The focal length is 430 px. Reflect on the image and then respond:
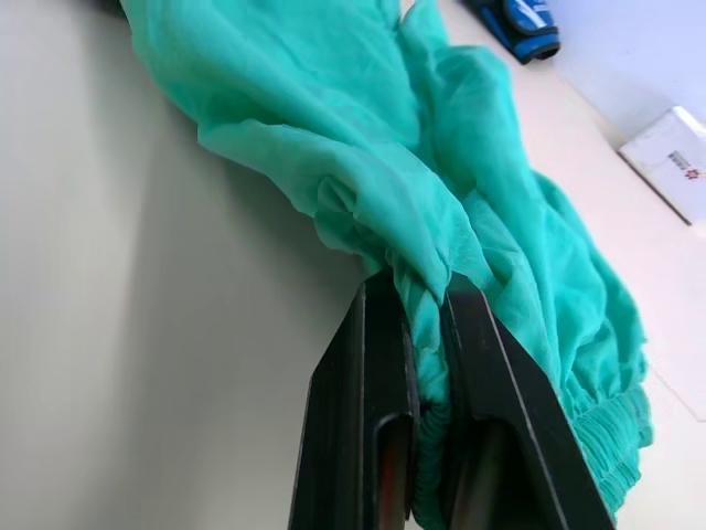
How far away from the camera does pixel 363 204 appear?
0.08 m

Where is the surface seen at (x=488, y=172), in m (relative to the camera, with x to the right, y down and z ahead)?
(0.048, -0.032, 0.156)

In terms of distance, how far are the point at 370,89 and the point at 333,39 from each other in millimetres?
35

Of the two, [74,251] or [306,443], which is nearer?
[306,443]

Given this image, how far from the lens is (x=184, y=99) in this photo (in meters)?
0.15

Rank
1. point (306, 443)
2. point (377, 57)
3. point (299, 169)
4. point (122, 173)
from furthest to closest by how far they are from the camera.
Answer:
point (377, 57) → point (122, 173) → point (299, 169) → point (306, 443)

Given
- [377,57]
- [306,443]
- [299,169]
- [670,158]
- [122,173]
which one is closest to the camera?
[306,443]

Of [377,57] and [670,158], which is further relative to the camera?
[670,158]

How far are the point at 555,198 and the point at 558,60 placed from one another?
49.2 cm

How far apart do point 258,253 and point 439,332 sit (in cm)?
9.8

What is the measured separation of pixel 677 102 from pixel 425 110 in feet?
1.66

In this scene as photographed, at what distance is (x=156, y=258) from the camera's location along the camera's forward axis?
0.437 ft

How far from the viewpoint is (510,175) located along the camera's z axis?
0.508 ft

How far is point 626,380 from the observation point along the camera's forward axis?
0.507ft

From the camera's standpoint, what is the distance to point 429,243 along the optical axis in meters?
0.07

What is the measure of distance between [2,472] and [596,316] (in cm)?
18.2

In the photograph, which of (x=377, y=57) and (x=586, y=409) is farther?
(x=377, y=57)

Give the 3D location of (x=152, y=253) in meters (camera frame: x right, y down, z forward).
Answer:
(-0.063, -0.002, 0.134)

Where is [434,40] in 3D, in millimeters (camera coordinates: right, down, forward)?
(44, -122, 238)

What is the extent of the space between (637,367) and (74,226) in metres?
0.20

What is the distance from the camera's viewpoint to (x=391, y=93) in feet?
0.65

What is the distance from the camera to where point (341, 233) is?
10.1 centimetres

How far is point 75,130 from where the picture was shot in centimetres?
14.5
